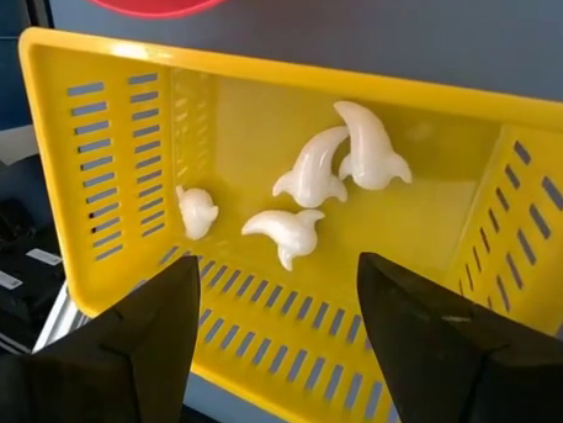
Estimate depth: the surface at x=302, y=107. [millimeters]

145 mm

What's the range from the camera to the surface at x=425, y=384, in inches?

3.1 in

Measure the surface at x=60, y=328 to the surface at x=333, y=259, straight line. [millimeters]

175 mm

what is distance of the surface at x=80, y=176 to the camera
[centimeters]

14.2 cm

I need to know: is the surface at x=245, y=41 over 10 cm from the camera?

yes

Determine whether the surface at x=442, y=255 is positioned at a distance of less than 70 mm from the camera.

no

